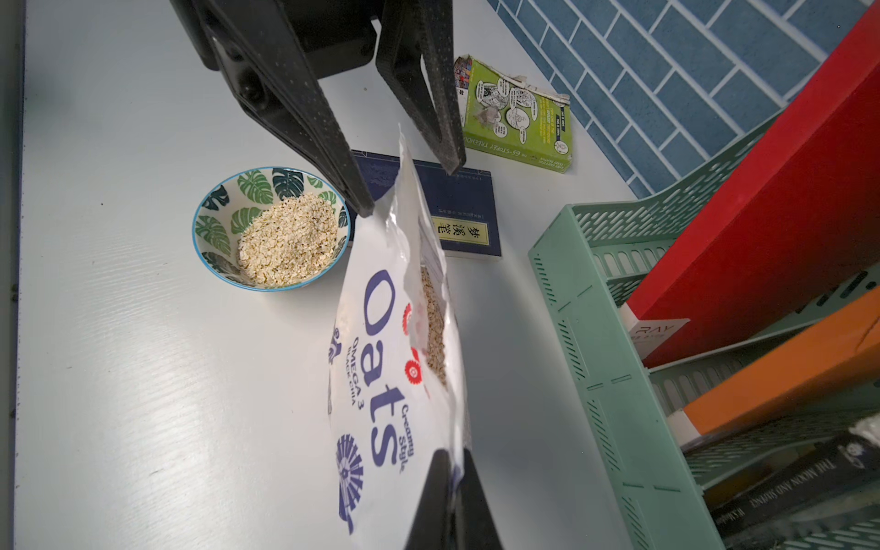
[INFO] the dark blue book seen at (459, 195) side relative to gripper (left/right): right
[INFO] the dark blue book seen at (459, 195) forward offset from fingertips along the gripper's axis (centimetres): 35.2
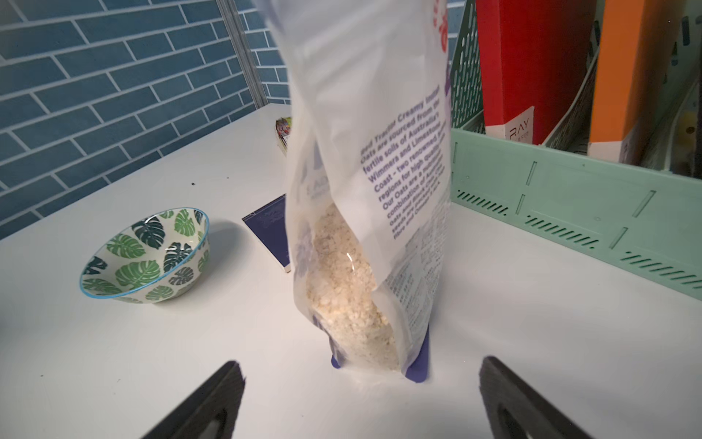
[INFO] the leaf-patterned breakfast bowl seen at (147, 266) side relative to gripper (left/right): left
[INFO] the leaf-patterned breakfast bowl forward offset from fingertips along the gripper's axis (centimetres): 18.3
